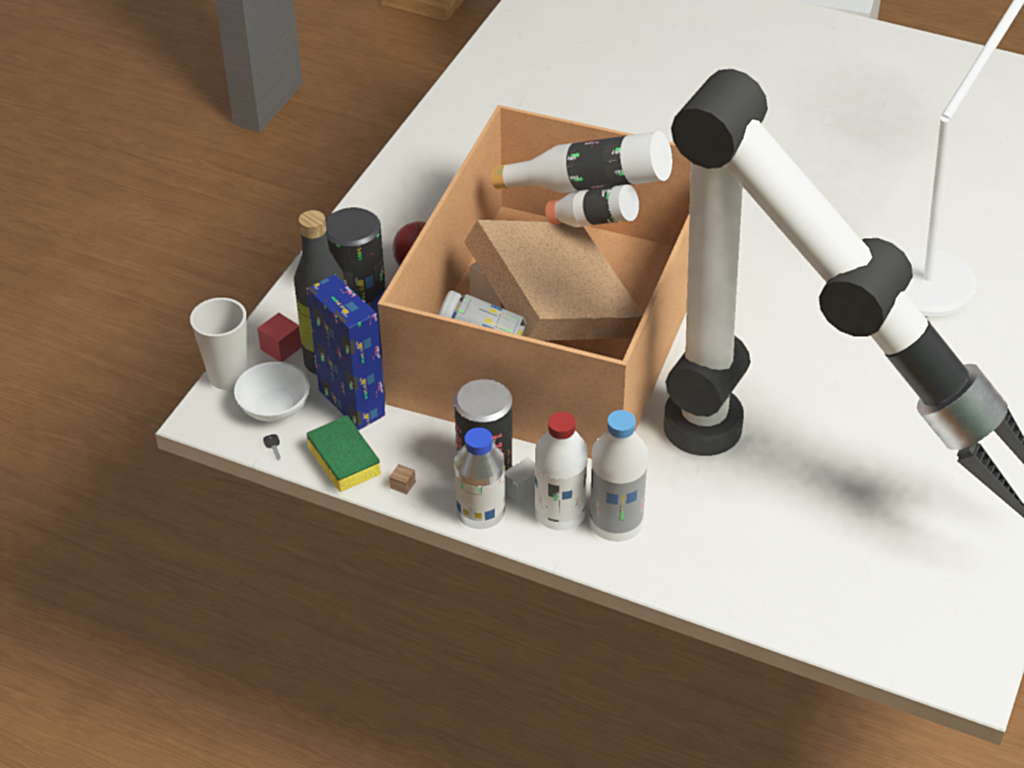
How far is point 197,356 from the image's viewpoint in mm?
3139

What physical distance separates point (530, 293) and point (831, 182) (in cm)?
57.5

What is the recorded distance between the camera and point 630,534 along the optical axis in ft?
6.790

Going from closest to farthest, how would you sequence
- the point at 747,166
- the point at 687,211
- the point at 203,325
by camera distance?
the point at 747,166
the point at 203,325
the point at 687,211

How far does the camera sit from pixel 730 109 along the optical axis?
183.0 cm

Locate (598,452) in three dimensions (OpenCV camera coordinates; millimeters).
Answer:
(95, 75, 1997)

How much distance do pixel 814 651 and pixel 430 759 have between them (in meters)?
0.789

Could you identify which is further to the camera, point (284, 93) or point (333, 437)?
point (284, 93)

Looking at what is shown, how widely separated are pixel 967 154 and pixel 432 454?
0.925 metres

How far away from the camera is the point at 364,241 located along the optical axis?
227.4cm

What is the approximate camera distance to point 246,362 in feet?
7.349

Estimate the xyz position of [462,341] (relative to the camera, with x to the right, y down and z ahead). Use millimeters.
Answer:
(-57, -49, 2098)

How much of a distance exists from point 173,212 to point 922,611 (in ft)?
6.114

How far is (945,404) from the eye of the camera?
190.6 centimetres

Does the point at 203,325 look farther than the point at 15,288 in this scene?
No

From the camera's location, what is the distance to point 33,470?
2958 mm

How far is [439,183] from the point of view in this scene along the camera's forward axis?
2.520 meters

